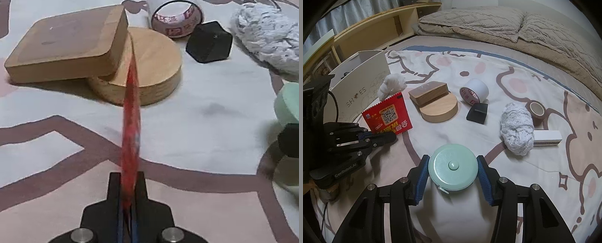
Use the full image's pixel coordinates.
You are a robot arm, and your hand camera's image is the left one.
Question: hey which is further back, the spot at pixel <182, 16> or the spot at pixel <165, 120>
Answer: the spot at pixel <182, 16>

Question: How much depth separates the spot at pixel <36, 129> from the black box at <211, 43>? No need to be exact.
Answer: 2 inches

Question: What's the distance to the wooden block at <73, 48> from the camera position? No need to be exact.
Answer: 6 inches

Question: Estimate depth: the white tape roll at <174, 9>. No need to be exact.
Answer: 8 inches

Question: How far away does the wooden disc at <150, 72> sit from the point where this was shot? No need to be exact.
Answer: 7 inches

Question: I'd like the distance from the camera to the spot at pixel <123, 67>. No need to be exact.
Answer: 7 inches

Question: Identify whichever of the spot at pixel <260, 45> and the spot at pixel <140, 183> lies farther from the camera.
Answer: the spot at pixel <260, 45>

